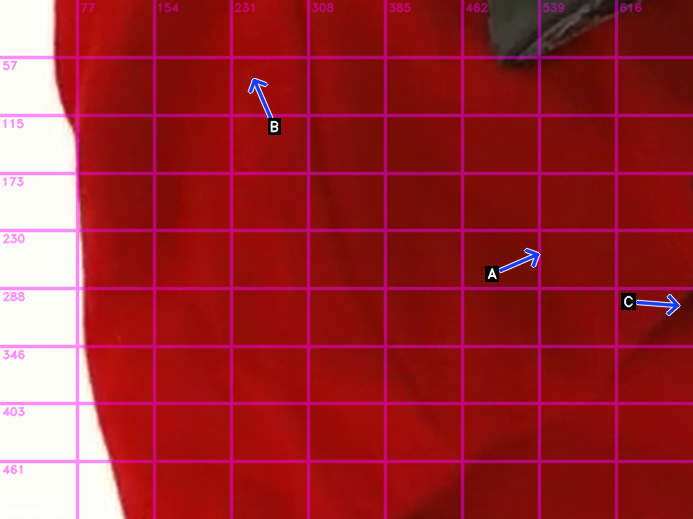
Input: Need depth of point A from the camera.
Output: Its depth is about 14.4 centimetres.
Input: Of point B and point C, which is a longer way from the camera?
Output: Point B.
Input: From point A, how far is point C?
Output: Straight line: 1.8 centimetres.
